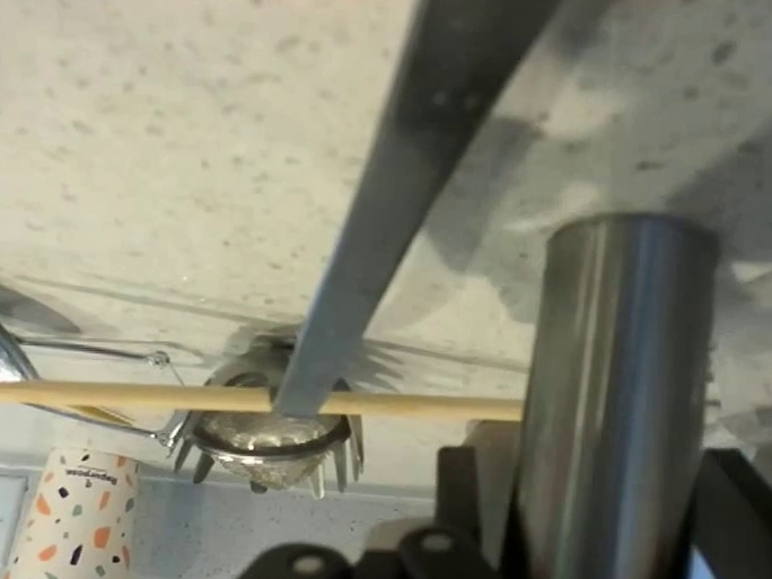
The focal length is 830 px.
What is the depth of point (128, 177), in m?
0.153
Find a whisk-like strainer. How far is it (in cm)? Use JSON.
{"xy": [272, 432], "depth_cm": 23.0}
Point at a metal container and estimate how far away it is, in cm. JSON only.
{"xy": [628, 368], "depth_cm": 13.9}
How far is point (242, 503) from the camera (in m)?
0.635
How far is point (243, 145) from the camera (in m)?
0.137
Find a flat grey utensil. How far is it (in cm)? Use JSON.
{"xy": [406, 177], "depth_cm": 10.5}
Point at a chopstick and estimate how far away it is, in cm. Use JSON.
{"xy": [227, 397], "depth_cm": 21.2}
